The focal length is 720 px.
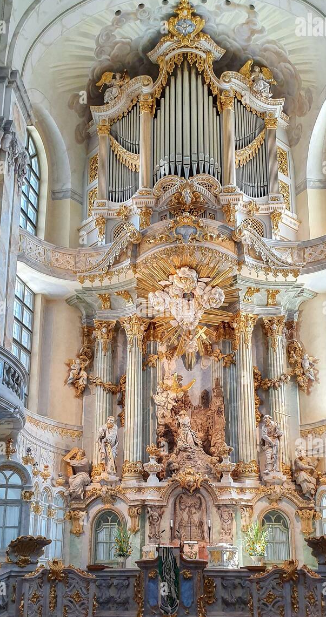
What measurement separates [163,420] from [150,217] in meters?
6.14

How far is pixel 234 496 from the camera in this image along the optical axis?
19.4 metres

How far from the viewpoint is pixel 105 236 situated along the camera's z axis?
895 inches

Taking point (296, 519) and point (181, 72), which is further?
point (181, 72)

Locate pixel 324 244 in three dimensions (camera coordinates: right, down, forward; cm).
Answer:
(480, -191, 2147)

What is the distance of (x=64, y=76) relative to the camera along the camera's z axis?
925 inches

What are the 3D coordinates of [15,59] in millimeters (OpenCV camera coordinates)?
(-3756, -6351, 18572)

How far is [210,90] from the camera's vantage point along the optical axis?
23.5 m

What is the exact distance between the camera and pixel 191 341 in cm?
2151

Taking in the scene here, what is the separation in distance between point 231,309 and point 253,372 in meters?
2.08

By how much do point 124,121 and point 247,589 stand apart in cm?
1666

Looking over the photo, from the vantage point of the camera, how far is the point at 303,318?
2260 centimetres

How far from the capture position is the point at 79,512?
1997 cm

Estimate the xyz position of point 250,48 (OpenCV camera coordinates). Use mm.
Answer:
(2855, -8467, 23772)

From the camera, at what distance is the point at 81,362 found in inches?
871

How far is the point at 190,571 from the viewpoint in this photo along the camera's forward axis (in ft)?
37.0

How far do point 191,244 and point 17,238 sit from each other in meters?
5.12

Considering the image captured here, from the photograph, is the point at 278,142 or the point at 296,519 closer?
the point at 296,519

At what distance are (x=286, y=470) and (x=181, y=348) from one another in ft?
15.5

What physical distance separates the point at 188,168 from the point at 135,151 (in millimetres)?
2094
